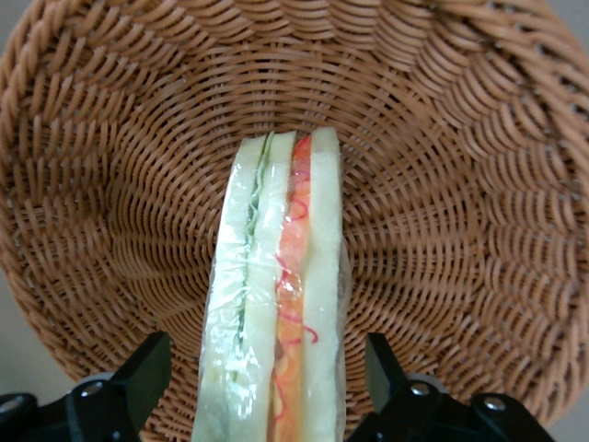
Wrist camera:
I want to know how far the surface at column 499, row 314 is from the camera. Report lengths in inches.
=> around 7.2 inches
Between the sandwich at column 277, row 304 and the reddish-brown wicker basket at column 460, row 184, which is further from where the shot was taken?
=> the reddish-brown wicker basket
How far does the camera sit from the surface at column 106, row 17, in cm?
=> around 14.5 centimetres
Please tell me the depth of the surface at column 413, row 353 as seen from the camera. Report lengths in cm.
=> around 21.8 centimetres
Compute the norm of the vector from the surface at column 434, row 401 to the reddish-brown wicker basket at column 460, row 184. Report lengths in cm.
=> around 11.2 centimetres
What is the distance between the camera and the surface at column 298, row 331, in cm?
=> around 12.8 centimetres
